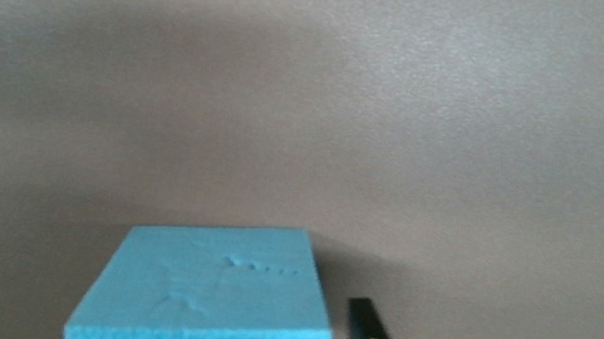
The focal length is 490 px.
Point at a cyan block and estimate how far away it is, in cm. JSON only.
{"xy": [200, 335], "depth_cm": 10.6}
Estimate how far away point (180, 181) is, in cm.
16.2
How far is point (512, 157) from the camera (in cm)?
16.3
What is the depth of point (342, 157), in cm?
16.2
